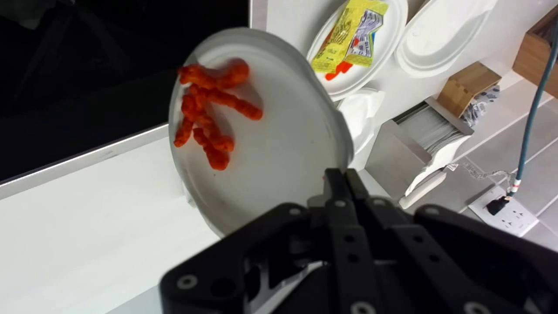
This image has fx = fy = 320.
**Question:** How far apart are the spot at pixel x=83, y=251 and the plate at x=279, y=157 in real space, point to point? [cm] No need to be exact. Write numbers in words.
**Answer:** Thirty-three centimetres

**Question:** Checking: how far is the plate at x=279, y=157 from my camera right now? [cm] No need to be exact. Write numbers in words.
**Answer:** Nineteen centimetres

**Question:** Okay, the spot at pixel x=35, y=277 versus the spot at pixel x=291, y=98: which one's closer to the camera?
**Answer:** The spot at pixel x=291, y=98

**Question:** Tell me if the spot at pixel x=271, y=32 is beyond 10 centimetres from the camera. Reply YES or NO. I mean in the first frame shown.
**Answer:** YES

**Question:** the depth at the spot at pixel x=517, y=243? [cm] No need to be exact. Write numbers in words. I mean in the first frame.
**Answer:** Ten centimetres

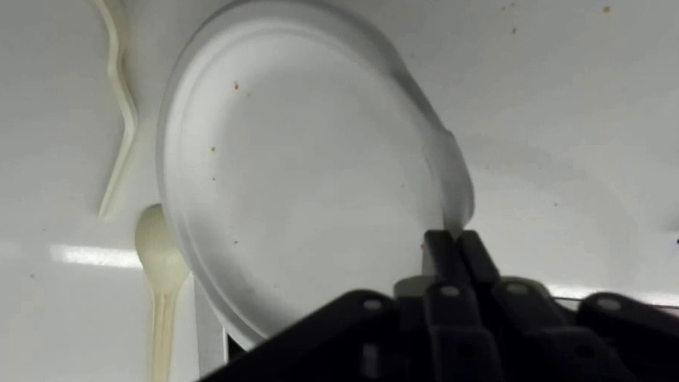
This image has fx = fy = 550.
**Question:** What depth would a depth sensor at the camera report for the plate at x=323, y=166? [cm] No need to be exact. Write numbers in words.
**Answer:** Twenty centimetres

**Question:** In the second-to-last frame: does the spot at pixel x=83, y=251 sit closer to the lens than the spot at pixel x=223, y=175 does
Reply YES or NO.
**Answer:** NO

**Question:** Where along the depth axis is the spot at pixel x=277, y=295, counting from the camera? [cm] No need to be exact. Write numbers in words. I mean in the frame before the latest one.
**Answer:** Eleven centimetres

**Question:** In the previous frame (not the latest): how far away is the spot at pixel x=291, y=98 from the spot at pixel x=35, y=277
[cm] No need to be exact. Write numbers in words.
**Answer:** Thirty-nine centimetres

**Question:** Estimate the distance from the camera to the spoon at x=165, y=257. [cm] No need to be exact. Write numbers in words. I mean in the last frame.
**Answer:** Thirty-one centimetres

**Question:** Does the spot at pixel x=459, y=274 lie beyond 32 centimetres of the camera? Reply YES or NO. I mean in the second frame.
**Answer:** NO

